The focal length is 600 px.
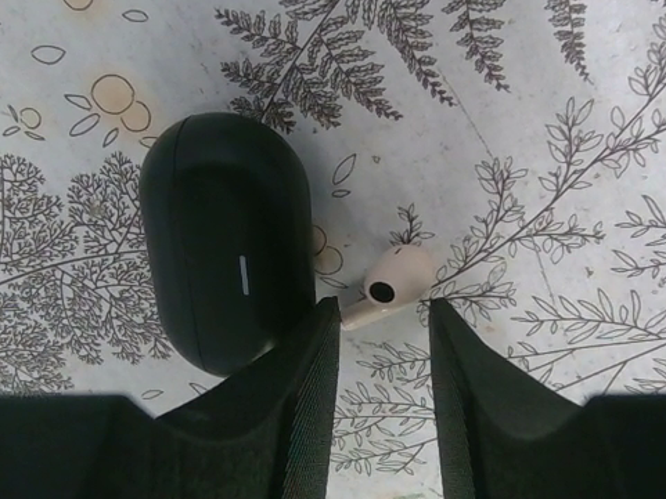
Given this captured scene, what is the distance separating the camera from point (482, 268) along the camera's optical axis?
0.149 m

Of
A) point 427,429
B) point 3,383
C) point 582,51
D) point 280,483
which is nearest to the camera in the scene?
point 280,483

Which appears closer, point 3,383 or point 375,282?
point 375,282

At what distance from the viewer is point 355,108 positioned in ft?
0.459

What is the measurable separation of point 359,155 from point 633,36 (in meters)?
0.067

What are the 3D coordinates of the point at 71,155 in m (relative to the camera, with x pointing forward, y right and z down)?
(0.161, -0.067, -0.025)

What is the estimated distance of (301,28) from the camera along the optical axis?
135mm

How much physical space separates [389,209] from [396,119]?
0.023m

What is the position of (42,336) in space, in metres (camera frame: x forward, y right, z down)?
(0.188, -0.086, 0.026)

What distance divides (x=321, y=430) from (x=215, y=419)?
1.52 inches

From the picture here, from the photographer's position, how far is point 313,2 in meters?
0.133

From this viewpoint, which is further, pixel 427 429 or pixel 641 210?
pixel 427 429

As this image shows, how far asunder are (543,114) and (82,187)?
0.392 ft

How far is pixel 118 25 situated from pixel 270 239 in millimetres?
64

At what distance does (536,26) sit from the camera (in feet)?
0.407

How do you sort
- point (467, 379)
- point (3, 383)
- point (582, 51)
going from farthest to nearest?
point (3, 383), point (582, 51), point (467, 379)

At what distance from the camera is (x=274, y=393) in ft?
0.286

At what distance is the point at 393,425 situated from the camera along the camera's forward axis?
6.87 inches

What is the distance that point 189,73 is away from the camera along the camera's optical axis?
14.6 centimetres

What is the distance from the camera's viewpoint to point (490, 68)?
0.425 ft

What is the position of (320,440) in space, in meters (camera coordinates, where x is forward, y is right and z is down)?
(0.107, -0.002, 0.034)

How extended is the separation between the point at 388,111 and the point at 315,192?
0.028 m

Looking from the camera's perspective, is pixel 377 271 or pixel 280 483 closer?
pixel 280 483
